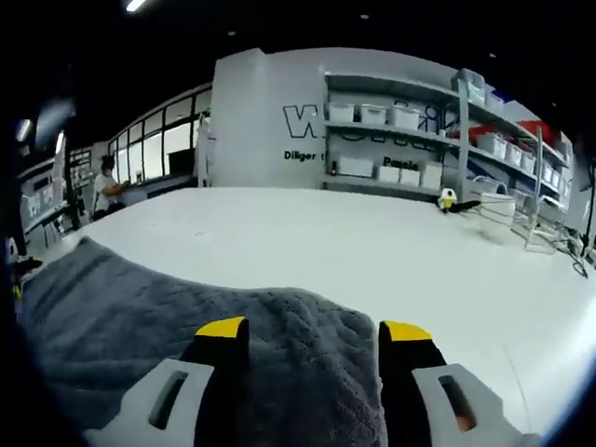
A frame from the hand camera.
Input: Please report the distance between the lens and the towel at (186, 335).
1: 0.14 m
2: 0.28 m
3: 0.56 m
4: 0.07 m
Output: 1
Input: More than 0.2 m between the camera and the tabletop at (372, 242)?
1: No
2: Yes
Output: 2
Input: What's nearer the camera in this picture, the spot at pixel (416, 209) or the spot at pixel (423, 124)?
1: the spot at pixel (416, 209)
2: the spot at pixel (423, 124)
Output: 1
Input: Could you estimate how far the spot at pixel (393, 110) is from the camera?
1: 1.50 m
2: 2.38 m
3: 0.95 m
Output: 1
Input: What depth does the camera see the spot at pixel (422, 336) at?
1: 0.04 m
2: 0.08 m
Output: 2
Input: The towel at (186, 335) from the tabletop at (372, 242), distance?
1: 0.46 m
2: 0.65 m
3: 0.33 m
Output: 3
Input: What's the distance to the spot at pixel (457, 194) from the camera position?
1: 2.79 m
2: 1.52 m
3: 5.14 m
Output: 2
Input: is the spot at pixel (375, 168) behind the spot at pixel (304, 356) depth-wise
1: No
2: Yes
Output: 2
